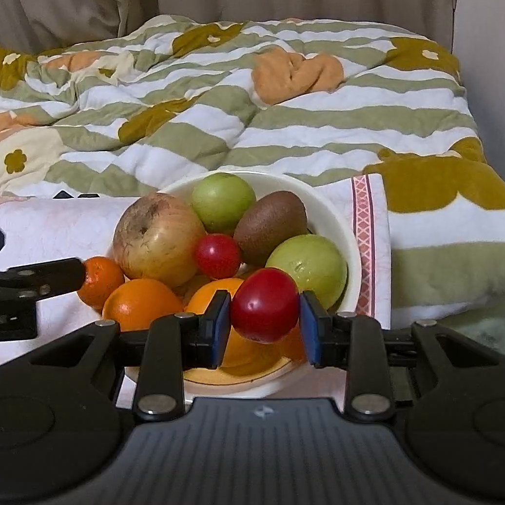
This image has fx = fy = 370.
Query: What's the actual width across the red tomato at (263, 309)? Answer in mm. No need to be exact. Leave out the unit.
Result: 30
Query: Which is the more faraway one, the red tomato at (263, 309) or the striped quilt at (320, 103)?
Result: striped quilt
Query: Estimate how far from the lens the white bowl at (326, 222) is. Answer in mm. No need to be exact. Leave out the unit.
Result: 282
